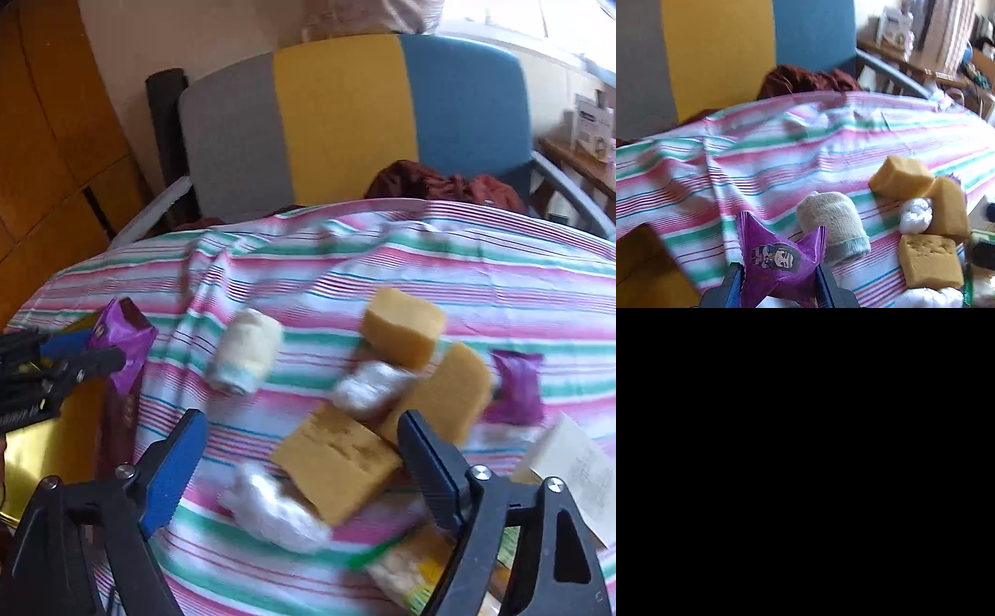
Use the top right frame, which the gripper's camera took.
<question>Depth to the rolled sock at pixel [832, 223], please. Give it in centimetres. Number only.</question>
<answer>19.9</answer>
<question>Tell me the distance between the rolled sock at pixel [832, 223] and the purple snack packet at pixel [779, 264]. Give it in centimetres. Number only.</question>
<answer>11.2</answer>
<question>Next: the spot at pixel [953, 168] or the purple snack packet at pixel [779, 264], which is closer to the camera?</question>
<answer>purple snack packet at pixel [779, 264]</answer>
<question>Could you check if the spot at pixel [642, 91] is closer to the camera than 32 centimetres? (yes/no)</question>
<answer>no</answer>
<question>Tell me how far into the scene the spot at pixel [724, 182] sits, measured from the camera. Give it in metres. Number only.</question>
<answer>0.252</answer>
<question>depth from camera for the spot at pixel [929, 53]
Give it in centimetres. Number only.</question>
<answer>136.9</answer>
